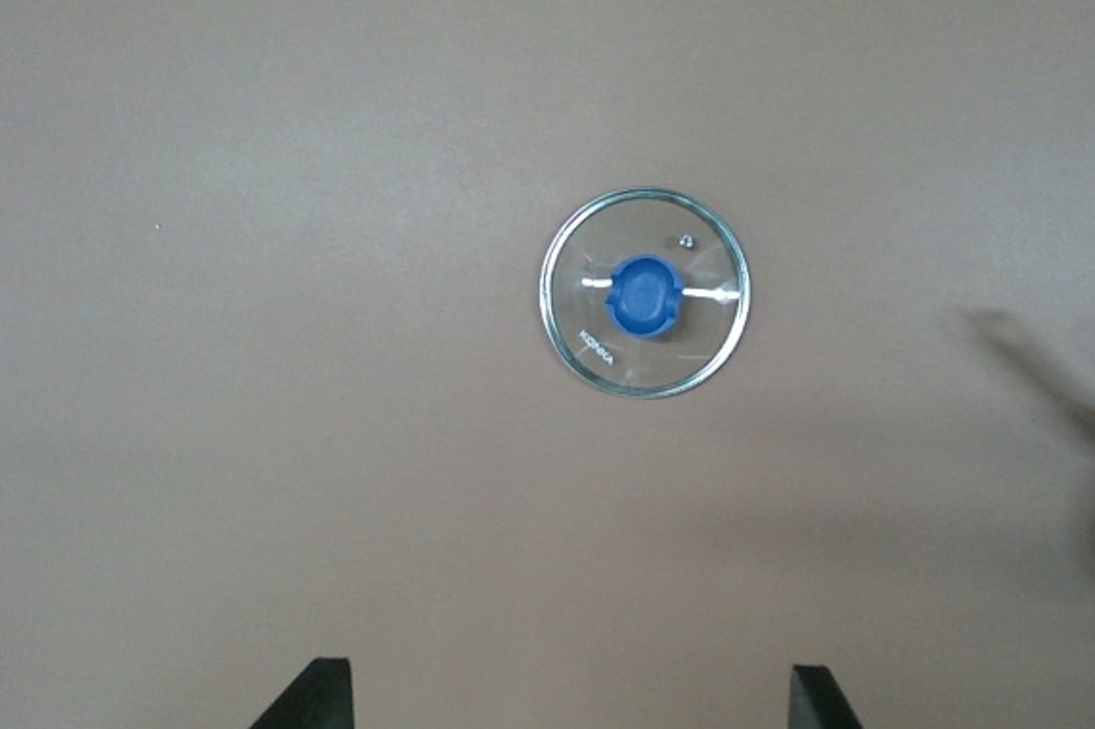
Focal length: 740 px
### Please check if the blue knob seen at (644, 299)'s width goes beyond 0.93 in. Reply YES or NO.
YES

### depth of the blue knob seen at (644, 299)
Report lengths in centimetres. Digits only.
55.9

